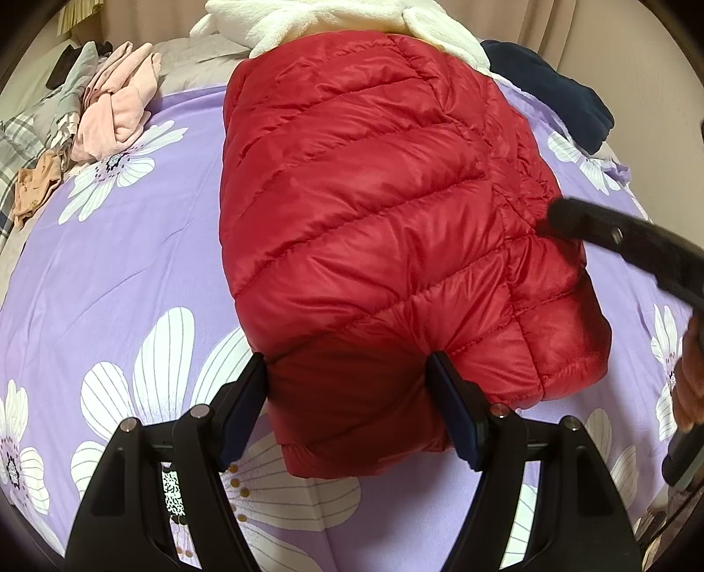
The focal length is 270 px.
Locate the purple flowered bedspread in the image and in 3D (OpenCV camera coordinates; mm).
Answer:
(123, 263), at (-209, -24, 183)

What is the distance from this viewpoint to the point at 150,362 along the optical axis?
145 mm

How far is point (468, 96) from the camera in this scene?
10.7cm

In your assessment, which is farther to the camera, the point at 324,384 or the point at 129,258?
the point at 129,258

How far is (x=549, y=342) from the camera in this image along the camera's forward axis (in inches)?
3.98

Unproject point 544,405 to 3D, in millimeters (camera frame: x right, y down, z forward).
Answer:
(142, 85, 147)

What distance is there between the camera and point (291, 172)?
97mm

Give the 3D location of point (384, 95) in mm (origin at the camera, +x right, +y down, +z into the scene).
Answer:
(16, -88, 99)

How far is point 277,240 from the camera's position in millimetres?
96

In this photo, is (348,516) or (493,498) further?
(348,516)

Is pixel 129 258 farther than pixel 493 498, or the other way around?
pixel 129 258

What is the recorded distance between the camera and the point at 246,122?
0.12m

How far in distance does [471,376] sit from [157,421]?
0.18 m

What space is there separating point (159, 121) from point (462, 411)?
22.63 inches

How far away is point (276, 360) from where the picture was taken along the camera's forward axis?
3.94 inches

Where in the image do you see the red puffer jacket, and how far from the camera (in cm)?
(374,229), 9.2 cm

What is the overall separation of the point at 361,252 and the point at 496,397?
0.09 metres

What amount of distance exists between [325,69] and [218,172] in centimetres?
19.6

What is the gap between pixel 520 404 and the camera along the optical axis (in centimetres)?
10.3
